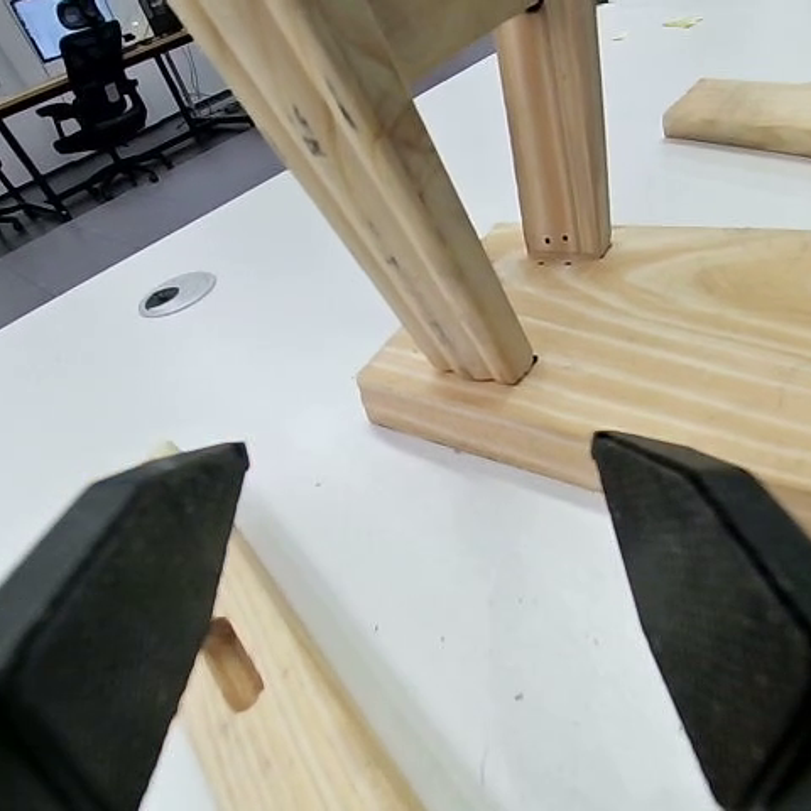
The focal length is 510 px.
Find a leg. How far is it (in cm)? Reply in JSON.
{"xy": [325, 92], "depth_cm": 11.8}
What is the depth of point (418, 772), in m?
0.139
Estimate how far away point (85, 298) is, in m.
0.427
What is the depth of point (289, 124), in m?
0.132
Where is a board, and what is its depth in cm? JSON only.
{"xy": [749, 347], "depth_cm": 17.5}
